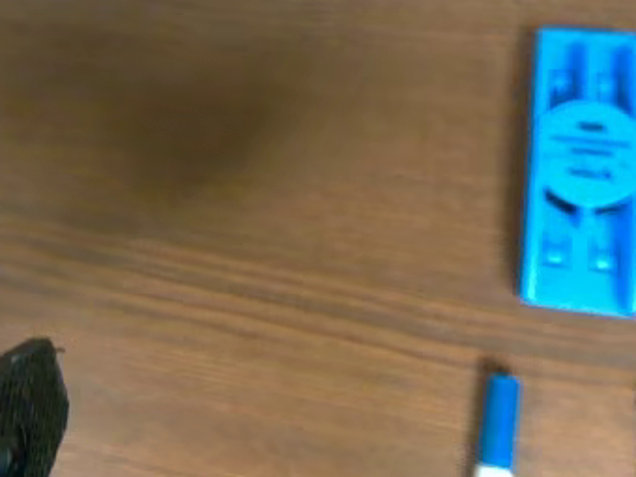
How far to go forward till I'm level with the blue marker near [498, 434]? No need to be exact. 12 centimeters
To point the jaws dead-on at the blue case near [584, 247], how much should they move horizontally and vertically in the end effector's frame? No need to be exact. 11 centimeters to the right, 9 centimeters down
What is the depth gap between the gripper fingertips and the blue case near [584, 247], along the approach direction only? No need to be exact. 17 centimeters
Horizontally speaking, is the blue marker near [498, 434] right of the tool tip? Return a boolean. true
